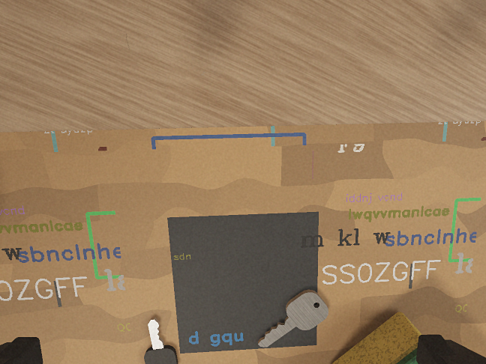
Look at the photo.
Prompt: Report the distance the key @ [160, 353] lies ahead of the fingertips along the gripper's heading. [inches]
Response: 4.6in

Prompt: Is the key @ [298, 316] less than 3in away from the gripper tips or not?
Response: No

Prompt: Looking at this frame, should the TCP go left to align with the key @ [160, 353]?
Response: Yes

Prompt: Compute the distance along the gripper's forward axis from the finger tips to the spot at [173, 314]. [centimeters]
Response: 12.0cm

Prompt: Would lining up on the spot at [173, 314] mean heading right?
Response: No

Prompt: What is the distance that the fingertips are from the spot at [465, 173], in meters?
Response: 0.189m

